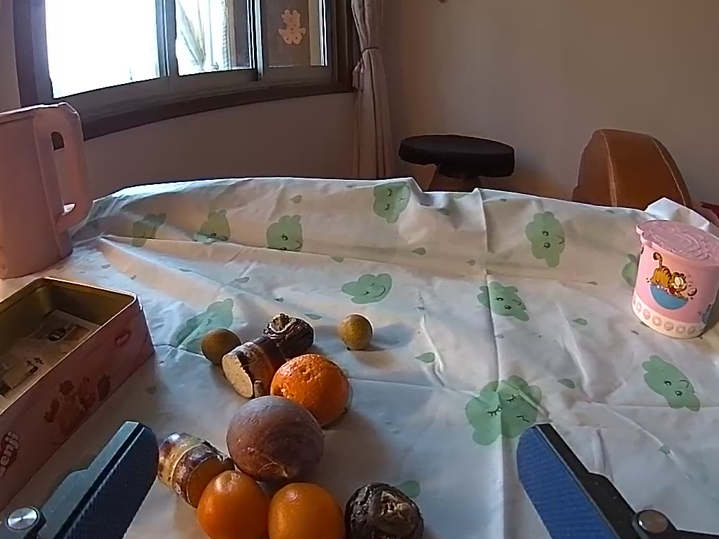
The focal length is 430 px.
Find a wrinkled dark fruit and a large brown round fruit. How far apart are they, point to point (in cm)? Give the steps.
Wrinkled dark fruit: at (384, 519), depth ≈ 17.1 cm
Large brown round fruit: at (274, 439), depth ≈ 19.3 cm
Difference in the image plane ≈ 5.9 cm
Depth difference = 19.3 − 17.1 = 2.2 cm
Straight-line distance = √(difference in the image plane² + depth difference²) = √(5.9² + 2.2²) = 6.3 cm
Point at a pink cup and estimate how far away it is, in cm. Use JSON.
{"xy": [682, 268], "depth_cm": 28.0}
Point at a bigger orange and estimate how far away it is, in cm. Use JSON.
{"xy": [231, 513], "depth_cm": 17.3}
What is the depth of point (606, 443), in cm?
21.9
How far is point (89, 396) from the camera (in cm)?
25.6
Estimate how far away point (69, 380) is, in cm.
24.0
